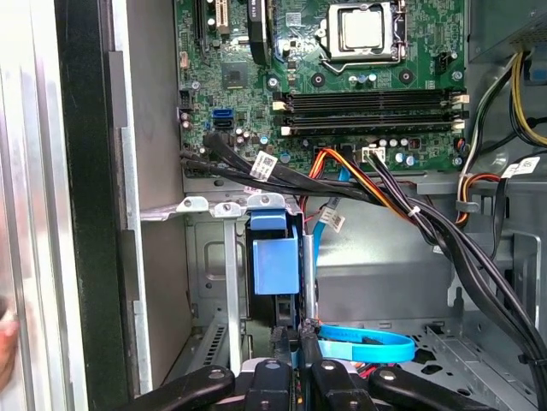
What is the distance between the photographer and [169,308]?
0.821 ft

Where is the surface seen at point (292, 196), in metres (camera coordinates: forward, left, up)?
(0.261, -0.015, 0.010)

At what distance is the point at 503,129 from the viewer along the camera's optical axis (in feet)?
0.974

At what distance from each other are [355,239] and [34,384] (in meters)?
0.350

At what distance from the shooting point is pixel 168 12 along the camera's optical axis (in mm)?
276

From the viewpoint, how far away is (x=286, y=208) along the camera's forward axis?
0.549 ft

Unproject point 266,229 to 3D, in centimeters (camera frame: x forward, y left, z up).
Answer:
(15.9, 0.3, -1.0)

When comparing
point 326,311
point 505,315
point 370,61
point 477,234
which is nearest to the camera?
point 505,315

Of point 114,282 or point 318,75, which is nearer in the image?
point 114,282

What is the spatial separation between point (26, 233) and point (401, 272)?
1.185ft

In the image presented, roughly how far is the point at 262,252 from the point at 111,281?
6.7cm

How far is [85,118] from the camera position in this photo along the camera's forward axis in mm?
138

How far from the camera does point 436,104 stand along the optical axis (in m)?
0.281

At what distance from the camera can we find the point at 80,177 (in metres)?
0.140

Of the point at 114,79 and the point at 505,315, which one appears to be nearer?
the point at 114,79

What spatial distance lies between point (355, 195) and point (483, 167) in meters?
0.140

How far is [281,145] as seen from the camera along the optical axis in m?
0.292

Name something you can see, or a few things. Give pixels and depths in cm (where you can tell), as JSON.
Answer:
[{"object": "grey drive cage", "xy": [224, 283]}, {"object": "disk", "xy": [275, 261], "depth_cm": 15.9}]
